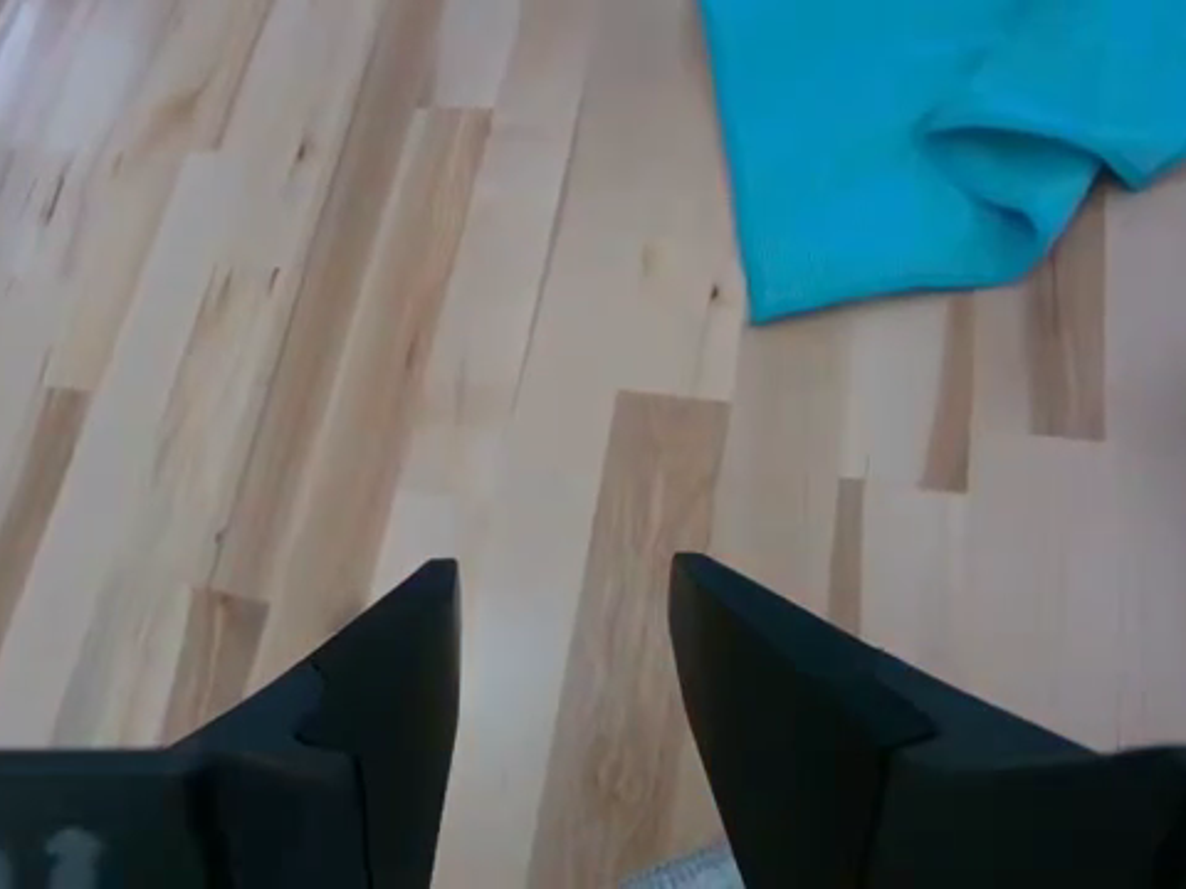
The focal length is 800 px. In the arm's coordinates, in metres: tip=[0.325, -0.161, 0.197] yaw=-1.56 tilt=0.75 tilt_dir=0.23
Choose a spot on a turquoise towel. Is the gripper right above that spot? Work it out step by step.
Turquoise towel: pixel (932, 114)
Where the gripper would land: (629, 706)
Gap right in the picture: about 0.145 m
Gap up in the picture: about 0.232 m
Picture right, in the arm's axes = (cos(yaw), sin(yaw)) = (cos(-1.56), sin(-1.56)) = (0.011, -1.000)
Picture up, in the arm's axes = (-sin(yaw), cos(yaw)) = (1.000, 0.011)
Move = gap right * picture right + gap up * picture up = 0.145 * (0.011, -1.000) + 0.232 * (1.000, 0.011) = (0.234, -0.142) m
Goal = tip + move = (0.325, -0.161) + (0.234, -0.142) = (0.559, -0.303) m
Length of the move = sqrt(0.234^2 + (-0.142)^2) = 0.274 m
Lined up (within 0.02 m)? 0.274 >= 0.02, so no
